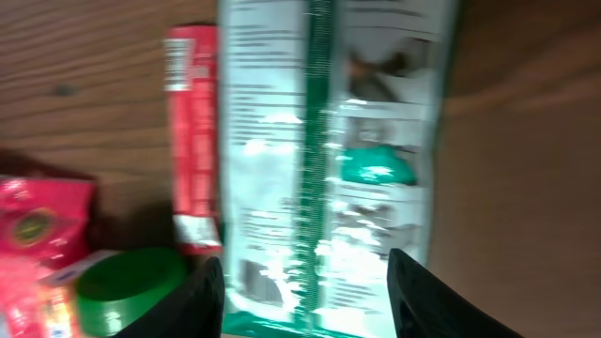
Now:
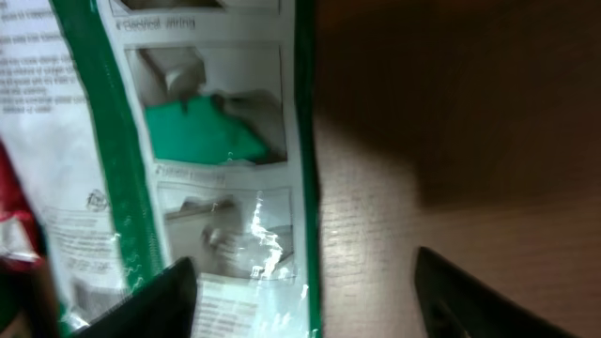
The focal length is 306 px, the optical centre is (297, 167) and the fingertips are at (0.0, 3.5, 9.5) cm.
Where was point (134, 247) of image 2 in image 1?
[305, 237]
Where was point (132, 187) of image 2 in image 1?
[319, 196]
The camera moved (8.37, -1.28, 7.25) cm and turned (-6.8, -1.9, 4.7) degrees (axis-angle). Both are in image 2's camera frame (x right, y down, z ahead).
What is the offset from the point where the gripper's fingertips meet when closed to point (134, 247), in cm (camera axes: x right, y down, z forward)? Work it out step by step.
Match in image 1: (305, 237)
Lens distortion: small
Without the rotation = (305, 237) rotated by (6.8, 1.9, -4.7) degrees = (319, 198)
Parallax in x = 319 − 134 = 185 px
Pixels from centre = 319 − 297 = 22 px
Depth = (focal length × move right − pixels from centre × move ahead) ÷ parallax = (306 × 8.37 − 22 × 7.25) ÷ 185 = (2561.22 − 159.5) ÷ 185 = 2401.72 ÷ 185 = 13.0 cm
Right of the camera = (x − centre x) × depth ÷ focal length = (134 − 297) × 13.0 ÷ 306 = -6.9 cm
Down from the camera = (y − centre y) × depth ÷ focal length = (247 − 167) × 13.0 ÷ 306 = 3.4 cm
From the fingertips = (right, down, depth) − fingertips = (-6.9, 3.4, 13.0) − (0.0, 3.5, 9.5) = (-6.9, -0.1, 3.5) cm
Is that point where the fingertips would close? no
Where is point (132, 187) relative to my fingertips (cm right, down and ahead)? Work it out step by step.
Match in image 1: (319, 196)
Lens distortion: small
Without the rotation = (319, 196) rotated by (6.8, 1.9, -4.7) degrees = (330, 157)
Parallax in x = 330 − 132 = 198 px
Pixels from centre = 330 − 297 = 33 px
Depth = (focal length × move right − pixels from centre × move ahead) ÷ parallax = (306 × 8.37 − 33 × 7.25) ÷ 198 = (2561.22 − 239.25) ÷ 198 = 2321.97 ÷ 198 = 11.7 cm
Right of the camera = (x − centre x) × depth ÷ focal length = (132 − 297) × 11.7 ÷ 306 = -6.3 cm
Down from the camera = (y − centre y) × depth ÷ focal length = (187 − 167) × 11.7 ÷ 306 = 0.8 cm
From the fingertips = (right, down, depth) − fingertips = (-6.3, 0.8, 11.7) − (0.0, 3.5, 9.5) = (-6.3, -2.7, 2.2) cm
Is that point where the fingertips would close? no
